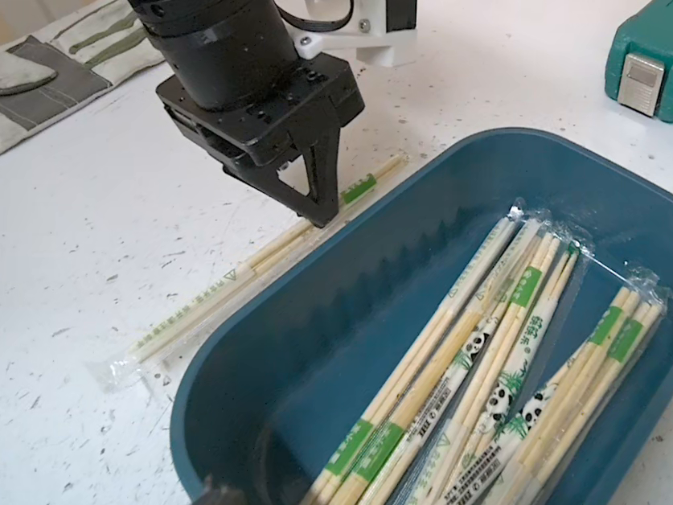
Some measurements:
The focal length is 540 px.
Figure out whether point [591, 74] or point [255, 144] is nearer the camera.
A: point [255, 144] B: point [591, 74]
A
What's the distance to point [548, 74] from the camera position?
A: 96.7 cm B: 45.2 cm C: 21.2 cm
B
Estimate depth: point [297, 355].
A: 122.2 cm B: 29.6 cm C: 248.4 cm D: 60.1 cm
B
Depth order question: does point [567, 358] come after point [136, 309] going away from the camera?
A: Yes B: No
B
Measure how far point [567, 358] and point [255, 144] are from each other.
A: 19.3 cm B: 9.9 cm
A
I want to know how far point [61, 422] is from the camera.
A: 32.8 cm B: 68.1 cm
A
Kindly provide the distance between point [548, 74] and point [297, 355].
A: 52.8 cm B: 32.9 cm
B
